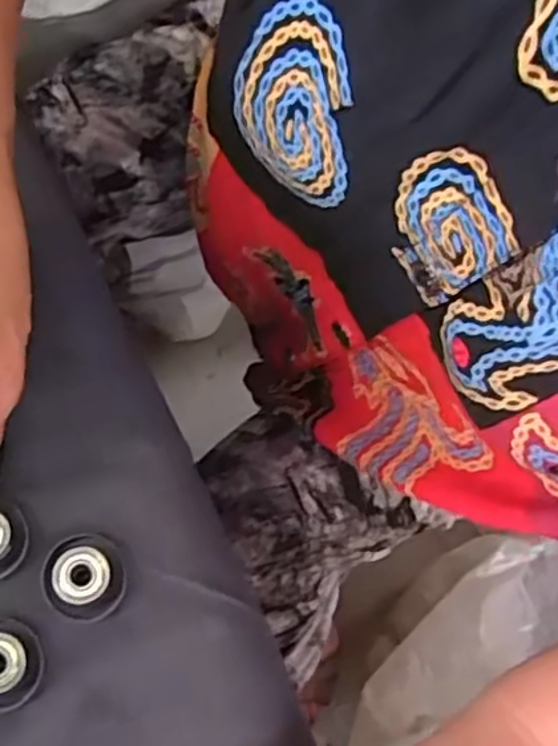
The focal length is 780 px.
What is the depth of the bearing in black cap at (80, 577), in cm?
30.5
